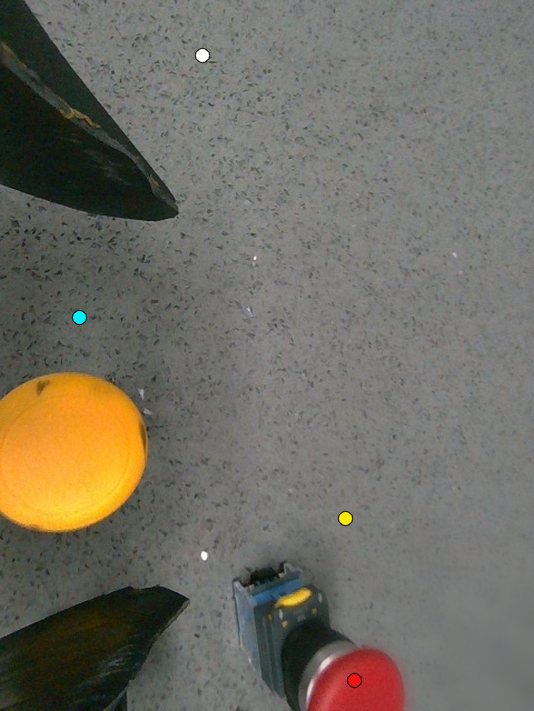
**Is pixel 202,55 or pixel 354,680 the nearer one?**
The nearer one is pixel 354,680.

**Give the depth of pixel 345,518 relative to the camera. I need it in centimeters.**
It's about 22.7 cm away.

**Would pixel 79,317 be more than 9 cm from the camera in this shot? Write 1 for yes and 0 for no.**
1

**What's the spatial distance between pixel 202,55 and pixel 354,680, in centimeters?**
That's roughly 25.1 cm.

